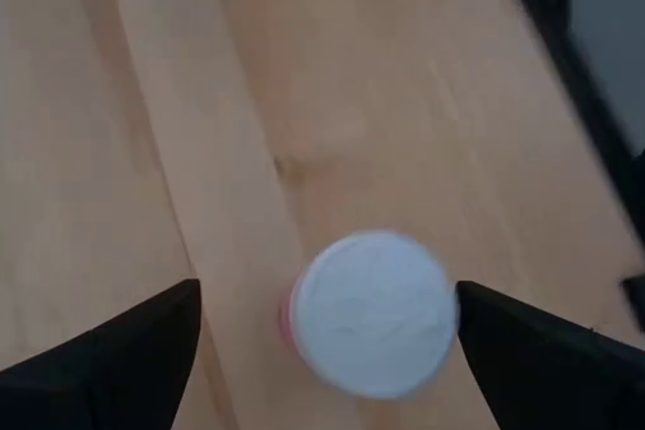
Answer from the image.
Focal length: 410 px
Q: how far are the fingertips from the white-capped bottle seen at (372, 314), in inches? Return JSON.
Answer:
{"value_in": 0.5}
